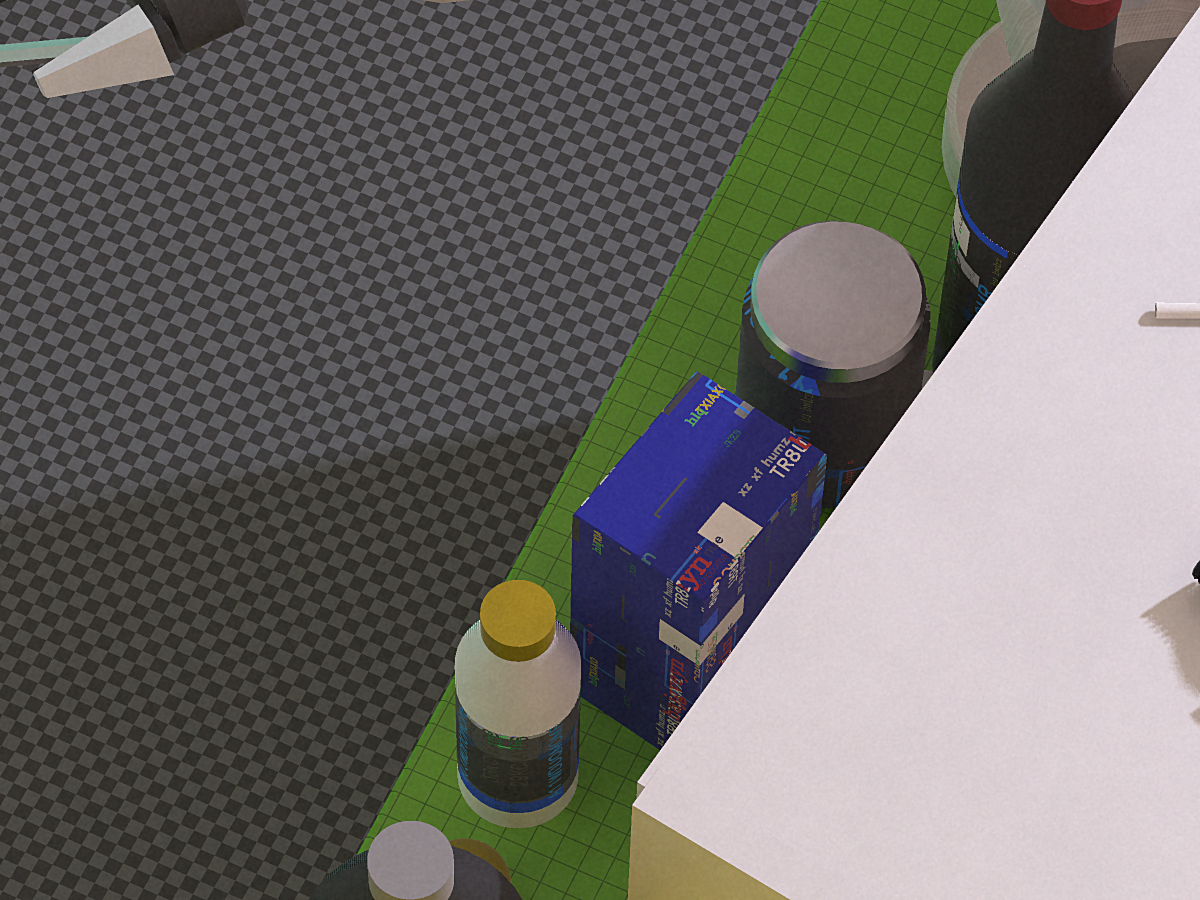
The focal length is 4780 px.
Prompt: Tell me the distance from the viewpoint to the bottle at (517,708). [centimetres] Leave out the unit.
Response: 191

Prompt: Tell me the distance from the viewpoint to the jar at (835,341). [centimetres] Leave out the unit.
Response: 198

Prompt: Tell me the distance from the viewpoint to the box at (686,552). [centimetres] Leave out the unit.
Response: 190

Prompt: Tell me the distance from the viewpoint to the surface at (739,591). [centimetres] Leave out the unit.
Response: 192

